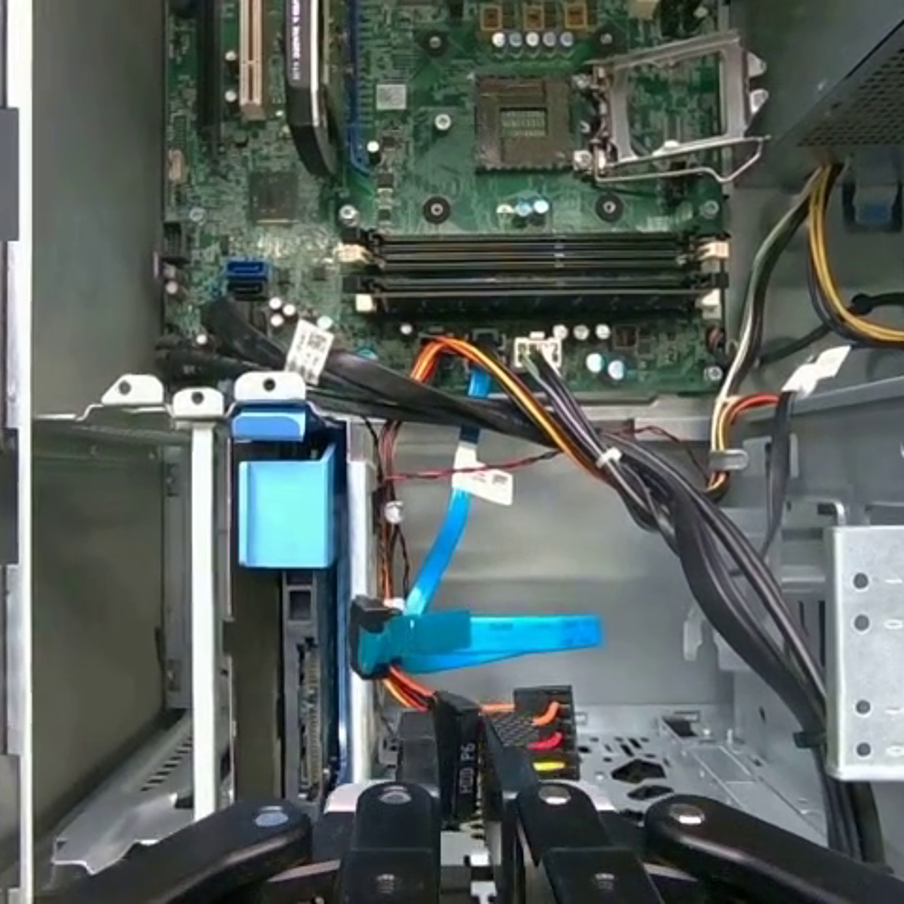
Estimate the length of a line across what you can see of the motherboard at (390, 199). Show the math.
Real size ≈ 24.3 cm
Edge pixels: (166, 199), (724, 199)
Apparent size = 724 - 166 = 558 px
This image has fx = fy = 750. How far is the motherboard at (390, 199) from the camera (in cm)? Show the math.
Distance = focal length · real size / apparent size = 750 · 24.3 / 558 = 32.7 cm
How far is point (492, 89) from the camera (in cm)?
32.5
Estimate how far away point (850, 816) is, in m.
0.195
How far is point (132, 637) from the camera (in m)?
0.293
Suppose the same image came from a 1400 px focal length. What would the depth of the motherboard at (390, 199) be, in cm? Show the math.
Distance = focal length · real size / apparent size = 1400 · 24.3 / 558 = 61.0 cm
